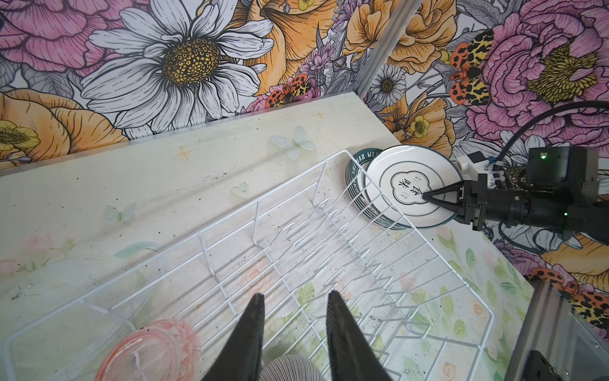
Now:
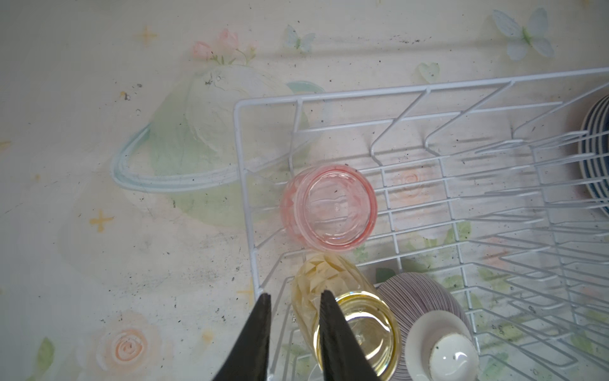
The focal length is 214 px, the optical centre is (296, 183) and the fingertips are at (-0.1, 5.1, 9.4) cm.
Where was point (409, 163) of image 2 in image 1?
[248, 263]
